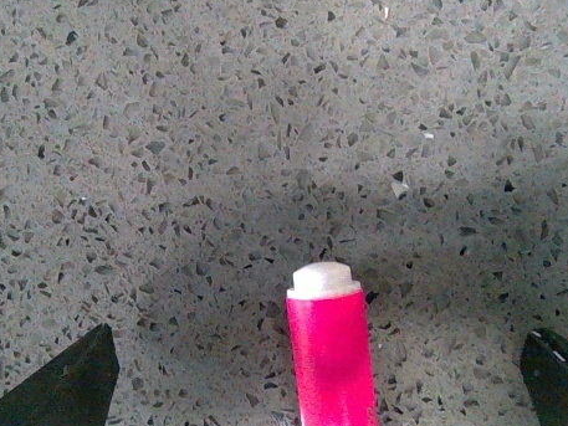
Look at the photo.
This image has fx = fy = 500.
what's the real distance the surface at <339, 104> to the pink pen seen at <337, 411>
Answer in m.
0.063 m.
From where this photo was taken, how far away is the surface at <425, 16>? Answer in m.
0.107 m.
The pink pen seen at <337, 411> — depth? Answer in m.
0.093 m.
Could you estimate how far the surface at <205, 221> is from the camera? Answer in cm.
10.8 cm.
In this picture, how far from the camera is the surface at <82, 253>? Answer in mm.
110 mm.
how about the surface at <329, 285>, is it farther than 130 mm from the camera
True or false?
False.
